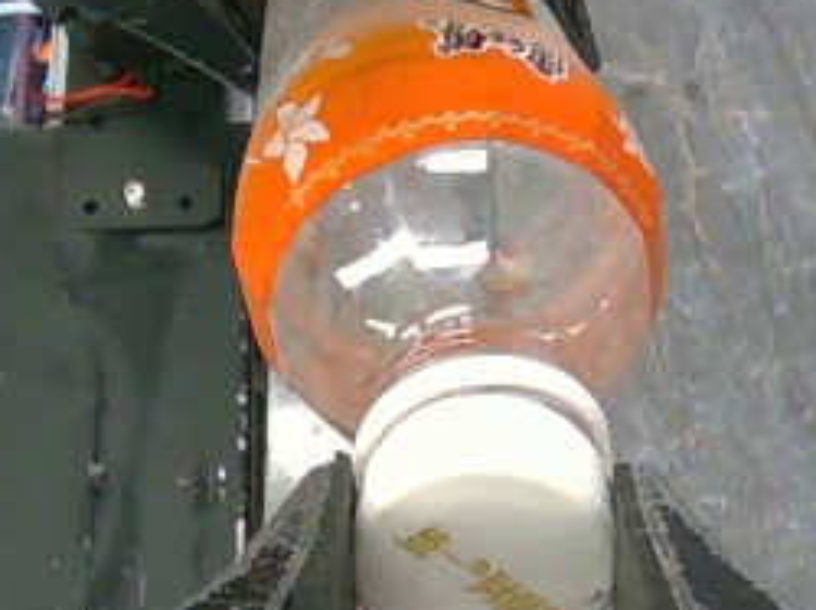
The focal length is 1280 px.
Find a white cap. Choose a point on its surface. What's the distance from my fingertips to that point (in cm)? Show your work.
Where the fingertips would meet: pixel (489, 501), depth ≈ 14.9 cm
White cap: pixel (487, 458), depth ≈ 13.2 cm
Forward = object depth - fingertip depth = 13.2 - 14.9 = -1.7 cm
Right of the fingertips ≈ 0.0 cm
Down from the fingertips ≈ -0.7 cm
Straight-line distance = sqrt(forward^2 + right^2 + down^2) = sqrt((-1.7)^2 + 0.0^2 + (-0.7)^2) = 1.8 cm
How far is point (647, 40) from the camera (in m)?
0.570
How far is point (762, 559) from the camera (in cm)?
49.9
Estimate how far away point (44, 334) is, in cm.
52.5
